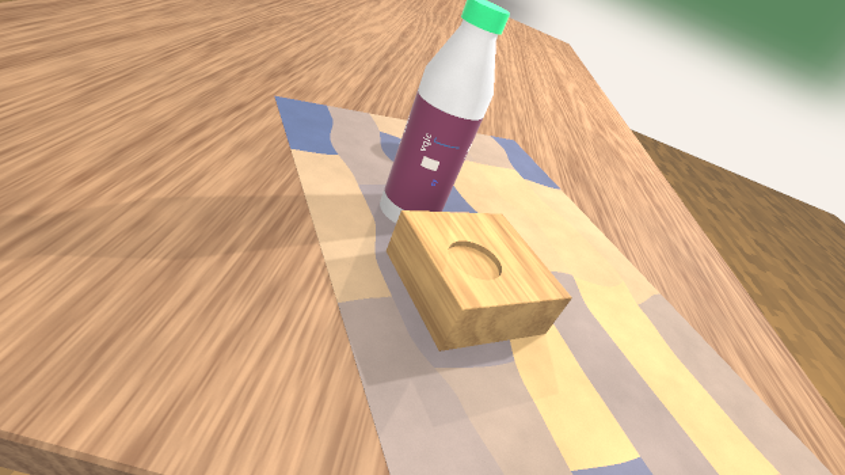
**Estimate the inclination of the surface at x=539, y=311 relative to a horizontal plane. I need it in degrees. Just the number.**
90

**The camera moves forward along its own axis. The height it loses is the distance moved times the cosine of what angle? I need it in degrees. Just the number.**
57

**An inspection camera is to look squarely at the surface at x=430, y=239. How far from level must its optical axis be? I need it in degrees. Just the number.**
89

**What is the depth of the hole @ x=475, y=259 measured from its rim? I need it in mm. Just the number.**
5

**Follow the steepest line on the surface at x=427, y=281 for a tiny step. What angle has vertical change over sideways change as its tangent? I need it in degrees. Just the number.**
90

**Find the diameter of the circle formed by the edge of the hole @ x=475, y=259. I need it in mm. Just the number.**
39

